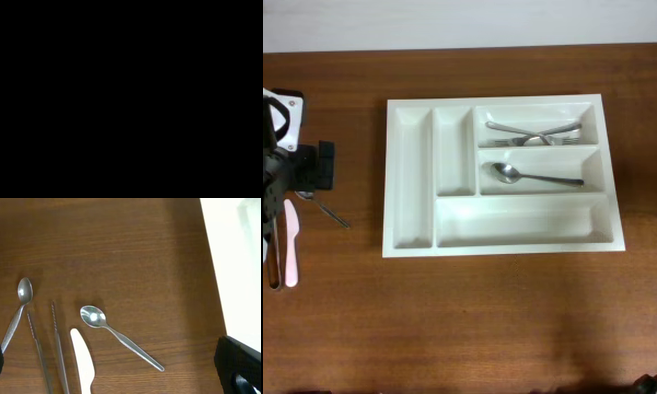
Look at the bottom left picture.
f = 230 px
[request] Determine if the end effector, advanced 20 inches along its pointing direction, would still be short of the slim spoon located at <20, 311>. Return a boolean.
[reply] False
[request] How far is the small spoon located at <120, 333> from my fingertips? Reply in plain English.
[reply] Looks like 9.4 inches.
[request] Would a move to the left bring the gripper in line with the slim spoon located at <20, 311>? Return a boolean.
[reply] True
